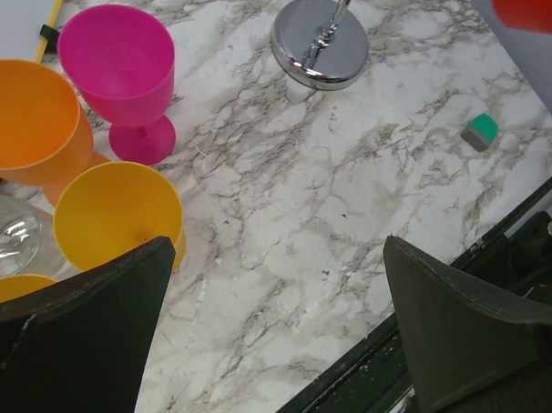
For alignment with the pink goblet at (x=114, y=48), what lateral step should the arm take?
0.150 m left

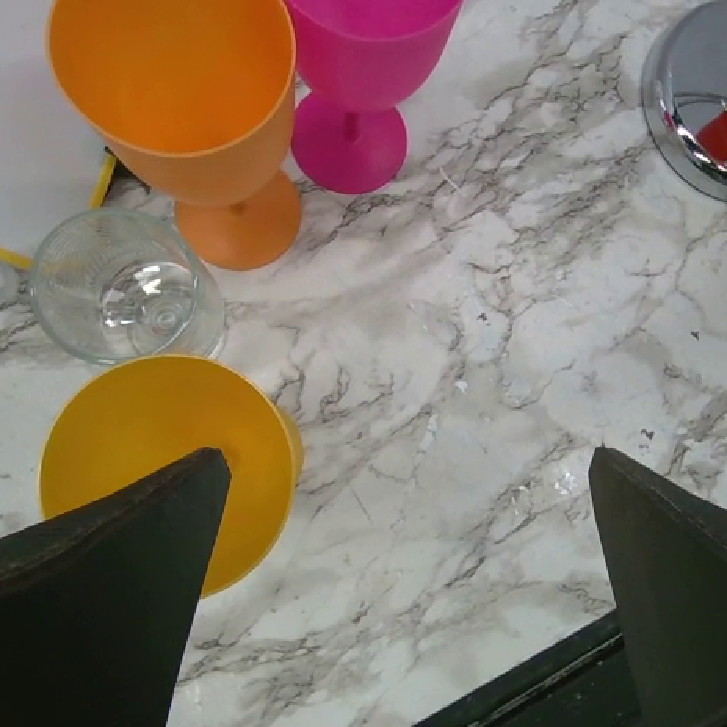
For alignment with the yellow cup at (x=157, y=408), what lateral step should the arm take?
0.096 m left

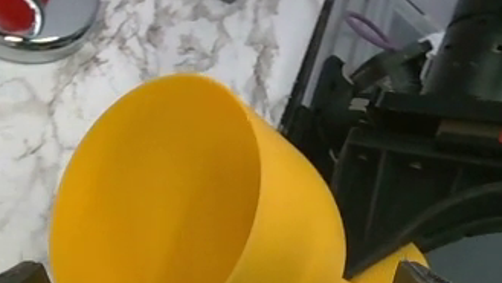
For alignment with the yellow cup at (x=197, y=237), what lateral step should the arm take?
0.011 m left

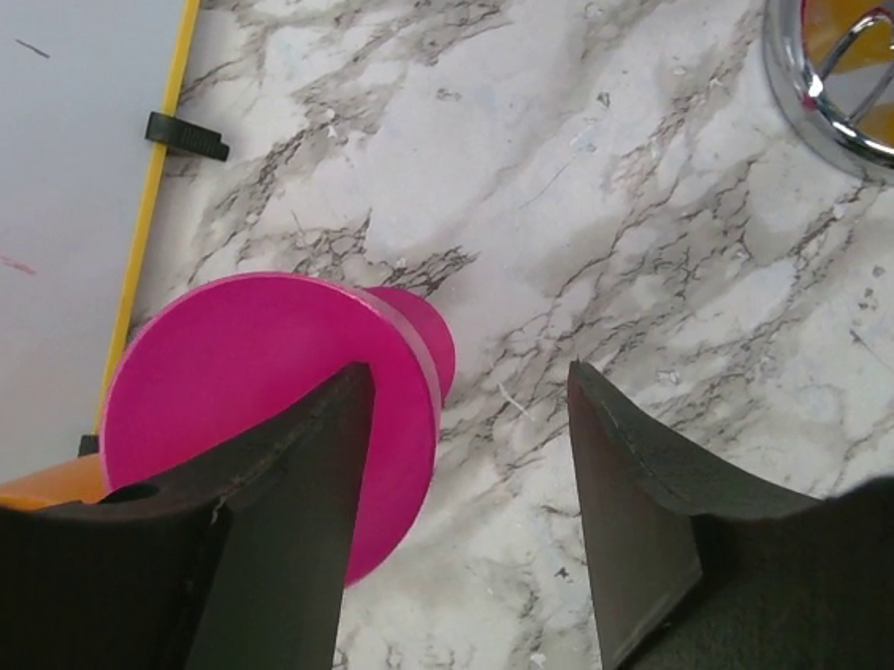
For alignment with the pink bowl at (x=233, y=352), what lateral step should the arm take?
0.061 m left

